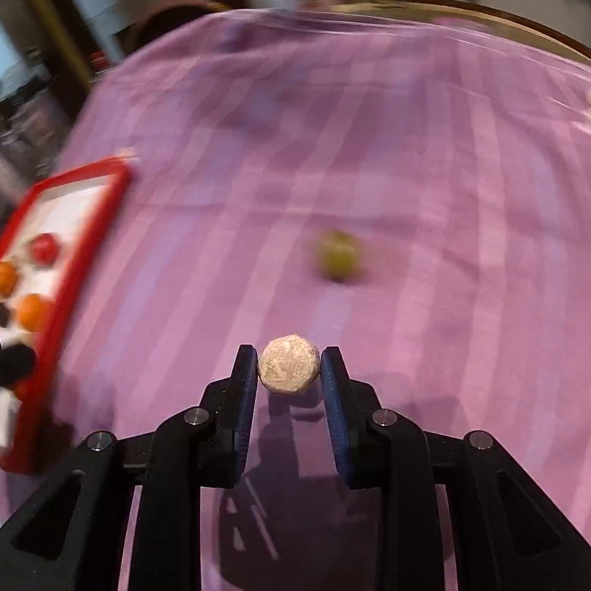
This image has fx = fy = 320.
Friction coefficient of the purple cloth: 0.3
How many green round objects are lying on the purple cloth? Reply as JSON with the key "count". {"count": 1}
What's the camera depth reading for the green round fruit at x=335, y=252? ~6.5 in
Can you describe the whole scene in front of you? My two black gripper fingers are holding a pale, roundish object above a table covered with a purple striped cloth. A small green round object sits further back on the cloth. On the left is a red-rimmed tray with a white inside, holding red and orange round items, among others.
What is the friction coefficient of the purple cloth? The friction coefficient of the purple cloth is 0.3.
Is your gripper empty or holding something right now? My gripper is holding a pale, roundish object between its fingers.
Determine whether the green round fruit at x=335, y=252 is narrower than 2 in. yes
